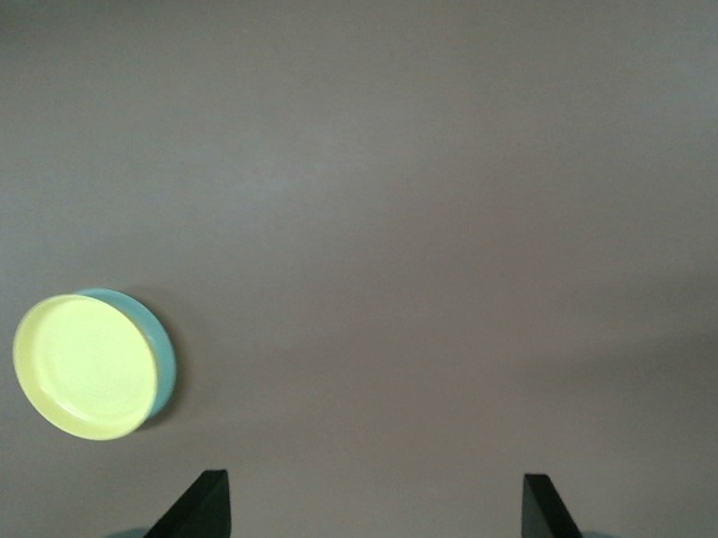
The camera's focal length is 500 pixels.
<question>For my lab report, what is the width of the yellow plate (meters)?</question>
<answer>0.189 metres.</answer>
<question>how far away is the yellow plate from the camera in this shot
Use meters.</question>
<answer>0.623 metres.</answer>
